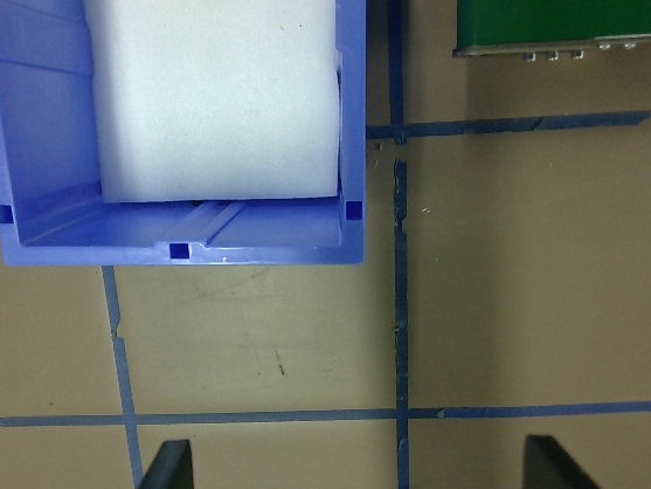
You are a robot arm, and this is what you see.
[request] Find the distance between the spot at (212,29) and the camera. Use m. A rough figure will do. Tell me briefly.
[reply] It's about 0.37 meters away.
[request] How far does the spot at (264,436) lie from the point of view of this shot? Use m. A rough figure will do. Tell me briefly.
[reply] Looks like 0.48 meters.
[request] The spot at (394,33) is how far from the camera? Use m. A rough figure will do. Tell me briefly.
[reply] I'd say 0.39 meters.
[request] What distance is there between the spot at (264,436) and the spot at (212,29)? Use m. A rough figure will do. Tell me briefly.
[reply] Estimated: 0.34 meters.
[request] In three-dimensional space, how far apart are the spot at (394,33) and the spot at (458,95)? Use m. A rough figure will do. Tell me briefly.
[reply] ~0.06 meters
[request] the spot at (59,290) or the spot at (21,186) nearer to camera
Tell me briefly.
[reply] Looks like the spot at (21,186).
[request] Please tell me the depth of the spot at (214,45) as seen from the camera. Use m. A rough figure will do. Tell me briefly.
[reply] The depth is 0.37 meters.
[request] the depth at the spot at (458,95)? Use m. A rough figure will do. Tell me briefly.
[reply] Roughly 0.40 meters from the viewpoint.
